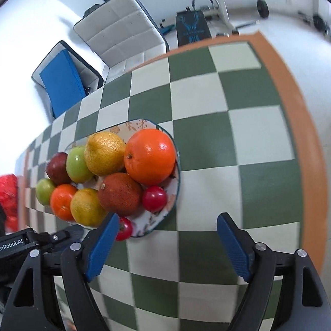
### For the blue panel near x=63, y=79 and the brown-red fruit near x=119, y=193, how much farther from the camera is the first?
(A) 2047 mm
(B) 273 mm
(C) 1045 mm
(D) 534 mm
D

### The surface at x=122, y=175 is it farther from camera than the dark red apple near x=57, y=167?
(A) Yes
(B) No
B

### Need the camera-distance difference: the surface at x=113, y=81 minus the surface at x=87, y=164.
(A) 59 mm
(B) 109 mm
B

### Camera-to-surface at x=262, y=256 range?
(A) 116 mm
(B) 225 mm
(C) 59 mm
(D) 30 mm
C

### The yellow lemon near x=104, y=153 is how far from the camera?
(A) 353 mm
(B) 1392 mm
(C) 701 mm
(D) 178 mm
D

